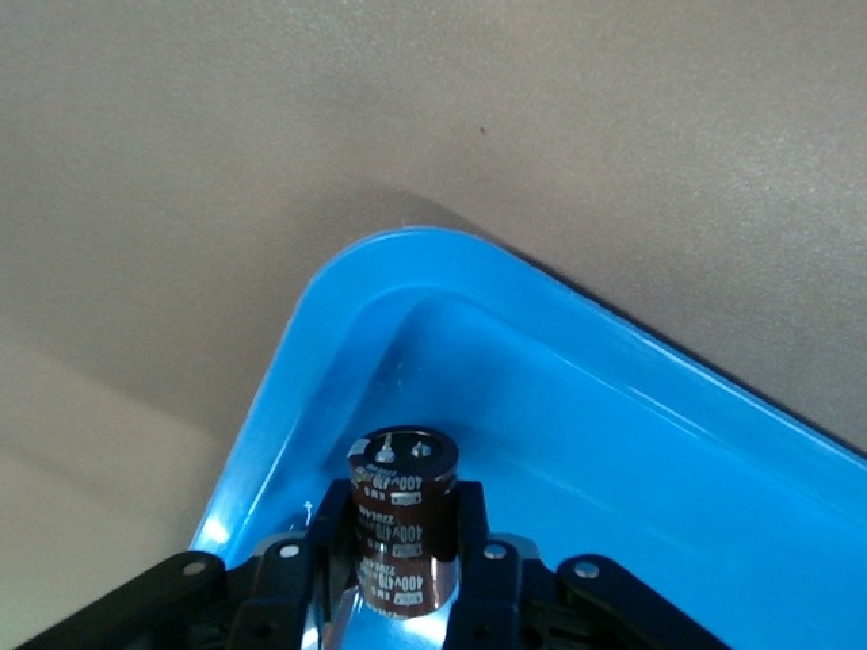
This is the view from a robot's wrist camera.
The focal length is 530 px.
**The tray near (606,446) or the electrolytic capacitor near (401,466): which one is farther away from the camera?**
the tray

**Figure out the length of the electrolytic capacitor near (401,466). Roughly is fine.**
5 centimeters

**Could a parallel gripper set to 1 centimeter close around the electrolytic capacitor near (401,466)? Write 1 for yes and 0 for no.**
0

